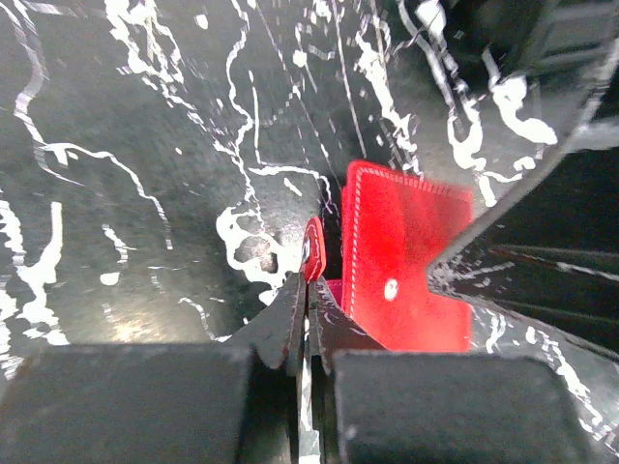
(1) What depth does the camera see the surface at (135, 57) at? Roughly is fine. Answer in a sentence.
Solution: It's 17 cm away.
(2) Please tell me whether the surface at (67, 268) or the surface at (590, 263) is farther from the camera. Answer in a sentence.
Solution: I'd go with the surface at (67, 268).
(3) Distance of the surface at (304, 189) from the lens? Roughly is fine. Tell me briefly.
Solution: About 18 cm.
